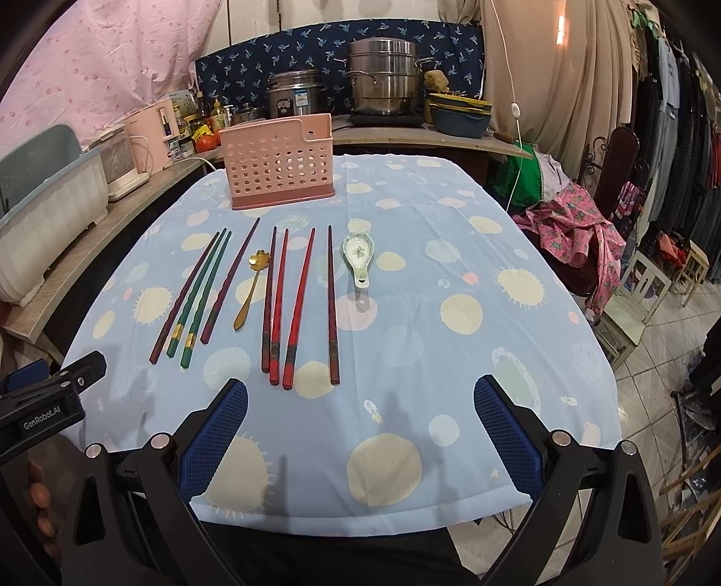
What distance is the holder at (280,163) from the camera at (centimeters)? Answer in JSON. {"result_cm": 39.8}
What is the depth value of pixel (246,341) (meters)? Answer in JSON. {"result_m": 0.243}
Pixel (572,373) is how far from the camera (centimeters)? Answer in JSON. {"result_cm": 20.7}
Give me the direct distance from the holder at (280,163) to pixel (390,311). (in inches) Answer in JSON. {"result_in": 12.3}
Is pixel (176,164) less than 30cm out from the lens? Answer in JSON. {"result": false}
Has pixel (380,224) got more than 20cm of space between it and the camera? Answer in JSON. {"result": true}
